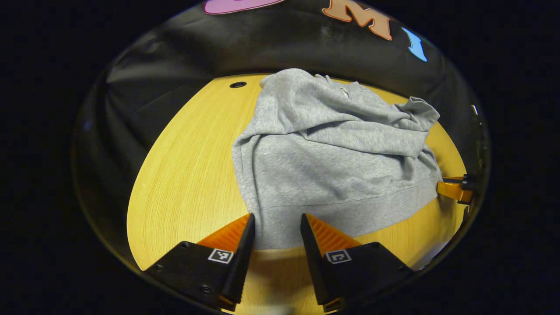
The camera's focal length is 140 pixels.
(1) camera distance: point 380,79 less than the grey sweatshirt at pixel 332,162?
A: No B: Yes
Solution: A
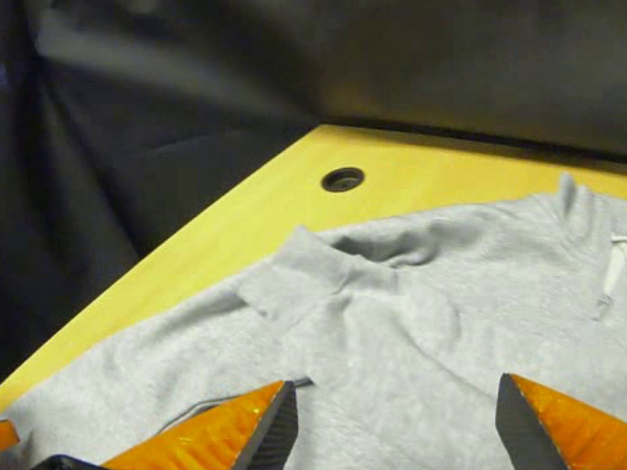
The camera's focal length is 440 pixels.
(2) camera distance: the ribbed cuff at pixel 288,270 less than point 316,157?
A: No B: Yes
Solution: B
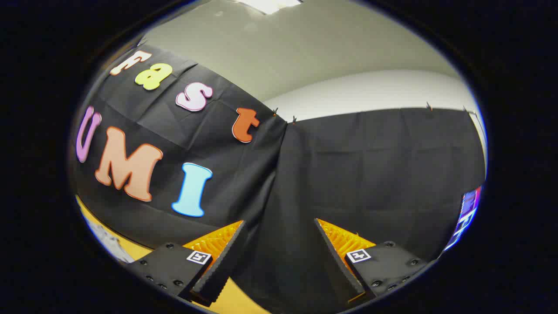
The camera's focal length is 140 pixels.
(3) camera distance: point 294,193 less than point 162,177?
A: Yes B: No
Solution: B
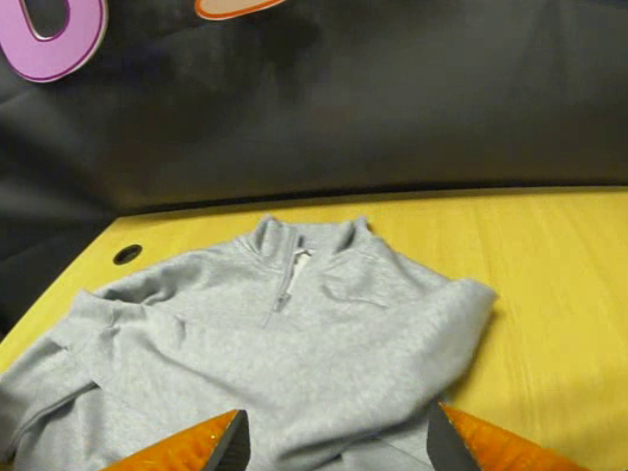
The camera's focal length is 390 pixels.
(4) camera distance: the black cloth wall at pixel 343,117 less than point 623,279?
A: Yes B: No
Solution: B
